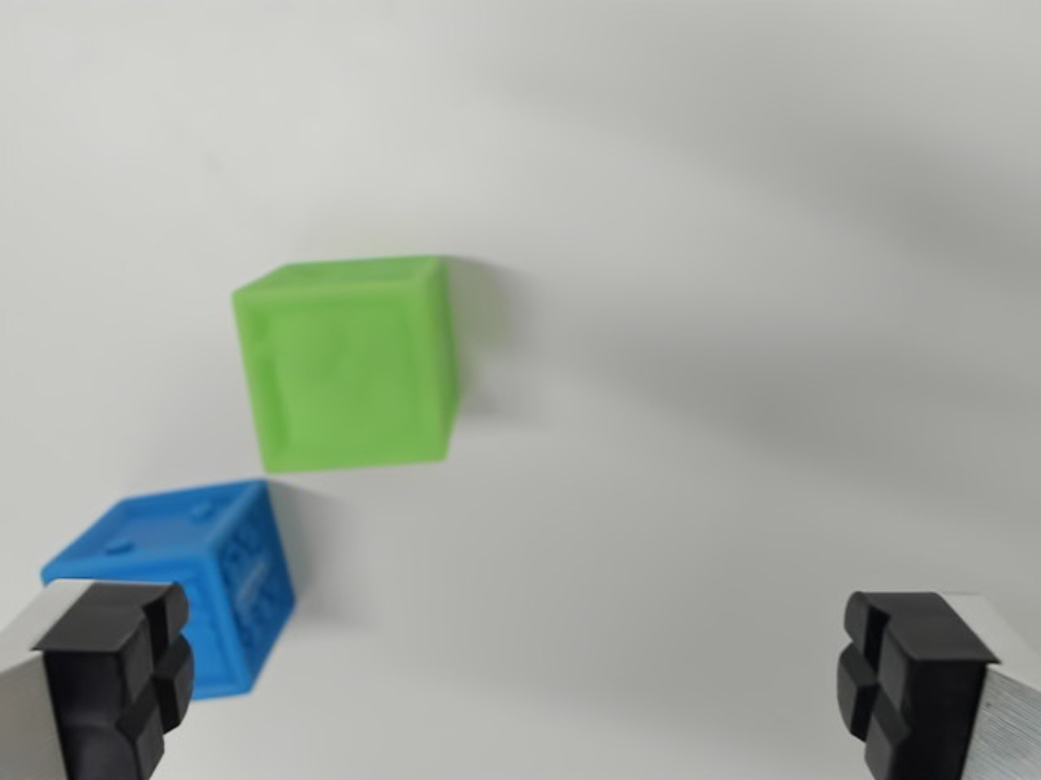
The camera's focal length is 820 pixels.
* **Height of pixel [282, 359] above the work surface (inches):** 2.0
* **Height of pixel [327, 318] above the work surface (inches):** 2.0
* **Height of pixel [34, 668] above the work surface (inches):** 8.0
